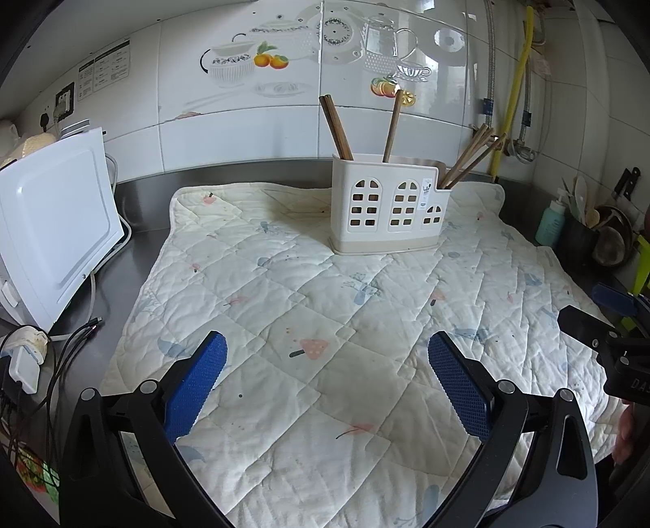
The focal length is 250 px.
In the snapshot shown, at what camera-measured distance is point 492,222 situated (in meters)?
0.526

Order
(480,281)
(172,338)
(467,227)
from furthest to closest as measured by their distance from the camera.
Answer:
(467,227)
(480,281)
(172,338)

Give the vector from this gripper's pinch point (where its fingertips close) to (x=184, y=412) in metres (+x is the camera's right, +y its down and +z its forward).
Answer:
(-0.047, 0.015, -0.069)

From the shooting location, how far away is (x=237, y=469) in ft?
0.421

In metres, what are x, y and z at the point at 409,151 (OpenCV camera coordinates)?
(0.176, -0.241, 0.483)

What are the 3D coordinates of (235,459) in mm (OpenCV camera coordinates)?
(-69, 147, 135)

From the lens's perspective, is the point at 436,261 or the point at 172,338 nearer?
the point at 172,338

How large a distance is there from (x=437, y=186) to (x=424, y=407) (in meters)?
0.313

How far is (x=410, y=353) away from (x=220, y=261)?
0.938 ft

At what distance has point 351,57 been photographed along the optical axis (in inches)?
14.04

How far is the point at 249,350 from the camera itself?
0.225 metres

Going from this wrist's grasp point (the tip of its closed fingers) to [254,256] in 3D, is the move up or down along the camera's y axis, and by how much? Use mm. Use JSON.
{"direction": "up", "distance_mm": 44}

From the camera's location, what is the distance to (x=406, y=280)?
0.329 meters

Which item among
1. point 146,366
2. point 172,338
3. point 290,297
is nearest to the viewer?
point 146,366

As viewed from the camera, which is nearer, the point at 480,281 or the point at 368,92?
the point at 480,281

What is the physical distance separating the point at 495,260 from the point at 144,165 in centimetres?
72.7

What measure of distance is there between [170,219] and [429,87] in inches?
23.92

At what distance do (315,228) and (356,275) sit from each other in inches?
5.86

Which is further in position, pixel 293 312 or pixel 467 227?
pixel 467 227

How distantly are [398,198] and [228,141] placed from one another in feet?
1.107

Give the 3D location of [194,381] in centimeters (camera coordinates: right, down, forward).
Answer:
(-4.8, 4.3, 7.4)

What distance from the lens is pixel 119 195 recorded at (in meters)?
0.406

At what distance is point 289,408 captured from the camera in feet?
0.586

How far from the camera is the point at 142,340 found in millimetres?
213

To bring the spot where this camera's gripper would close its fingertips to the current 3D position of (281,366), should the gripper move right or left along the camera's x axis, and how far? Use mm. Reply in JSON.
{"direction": "left", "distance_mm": 42}

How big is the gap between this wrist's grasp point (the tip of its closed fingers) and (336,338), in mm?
122

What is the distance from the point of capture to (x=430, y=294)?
1.001 feet
